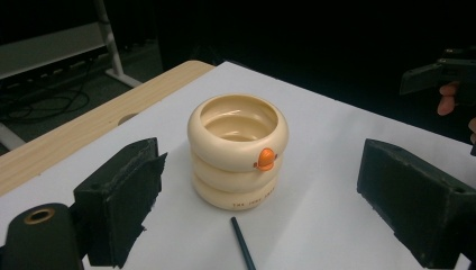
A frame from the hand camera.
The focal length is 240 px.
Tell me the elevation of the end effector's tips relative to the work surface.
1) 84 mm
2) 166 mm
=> 2
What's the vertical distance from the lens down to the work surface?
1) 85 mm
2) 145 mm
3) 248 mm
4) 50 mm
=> 3
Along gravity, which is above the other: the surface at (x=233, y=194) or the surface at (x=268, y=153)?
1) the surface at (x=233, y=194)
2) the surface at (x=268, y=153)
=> 2
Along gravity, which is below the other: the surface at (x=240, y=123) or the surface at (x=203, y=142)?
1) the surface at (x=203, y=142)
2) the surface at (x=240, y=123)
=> 2
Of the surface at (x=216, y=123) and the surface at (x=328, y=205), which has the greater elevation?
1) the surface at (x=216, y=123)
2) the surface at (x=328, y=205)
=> 1
